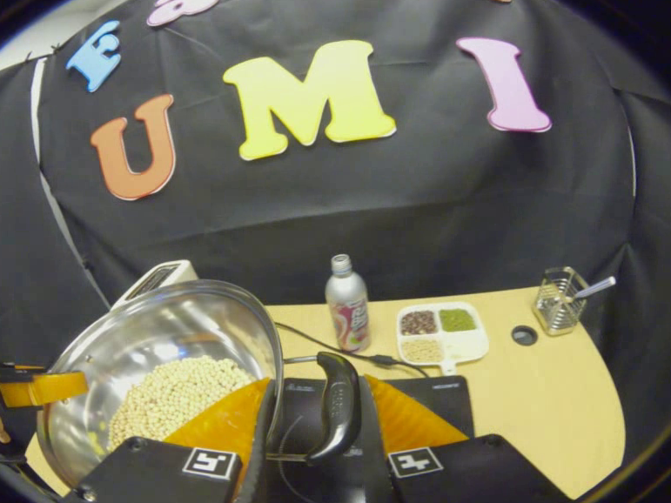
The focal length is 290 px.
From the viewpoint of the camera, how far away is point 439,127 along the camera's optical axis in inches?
20.68

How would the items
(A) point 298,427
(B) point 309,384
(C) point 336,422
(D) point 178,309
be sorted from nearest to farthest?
1. (C) point 336,422
2. (D) point 178,309
3. (A) point 298,427
4. (B) point 309,384

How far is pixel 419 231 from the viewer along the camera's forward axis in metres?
0.64

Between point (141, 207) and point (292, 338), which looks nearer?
point (292, 338)

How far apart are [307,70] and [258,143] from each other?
23.0cm

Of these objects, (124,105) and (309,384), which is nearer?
(309,384)

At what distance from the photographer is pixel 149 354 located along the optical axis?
0.24 meters

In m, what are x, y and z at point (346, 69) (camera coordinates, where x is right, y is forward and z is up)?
(0.037, 0.492, 0.460)

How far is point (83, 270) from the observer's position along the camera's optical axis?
2.171 ft

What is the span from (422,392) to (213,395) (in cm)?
26.2

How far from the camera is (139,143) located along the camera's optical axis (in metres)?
0.55

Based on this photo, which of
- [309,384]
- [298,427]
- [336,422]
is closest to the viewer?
[336,422]

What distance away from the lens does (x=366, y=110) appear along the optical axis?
1.760 feet

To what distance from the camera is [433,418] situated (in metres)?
0.09

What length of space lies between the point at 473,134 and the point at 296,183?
1.408ft

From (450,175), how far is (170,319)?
0.61 metres

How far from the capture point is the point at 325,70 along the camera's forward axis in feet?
1.63

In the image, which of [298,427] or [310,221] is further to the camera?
[310,221]

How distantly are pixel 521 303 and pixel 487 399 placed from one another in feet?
0.91

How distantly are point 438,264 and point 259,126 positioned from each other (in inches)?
22.51

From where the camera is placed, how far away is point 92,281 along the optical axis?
703 mm

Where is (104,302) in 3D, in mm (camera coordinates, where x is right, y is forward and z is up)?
(-833, 734, -193)

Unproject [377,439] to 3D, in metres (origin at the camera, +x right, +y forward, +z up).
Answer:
(0.016, 0.075, -0.073)
